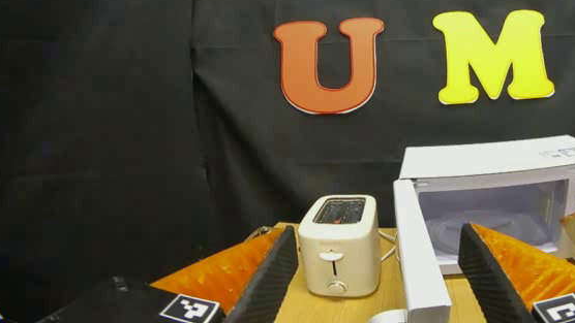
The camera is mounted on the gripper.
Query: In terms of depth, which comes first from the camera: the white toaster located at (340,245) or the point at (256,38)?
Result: The white toaster located at (340,245)
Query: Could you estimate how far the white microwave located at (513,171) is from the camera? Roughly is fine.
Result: 0.40 metres
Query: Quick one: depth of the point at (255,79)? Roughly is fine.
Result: 0.87 metres
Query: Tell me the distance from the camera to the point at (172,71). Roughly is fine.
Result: 0.81 metres
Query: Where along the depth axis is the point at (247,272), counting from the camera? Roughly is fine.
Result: 0.12 metres
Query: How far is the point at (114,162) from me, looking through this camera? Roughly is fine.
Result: 0.70 metres
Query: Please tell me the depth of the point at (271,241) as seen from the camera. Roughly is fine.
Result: 0.15 metres
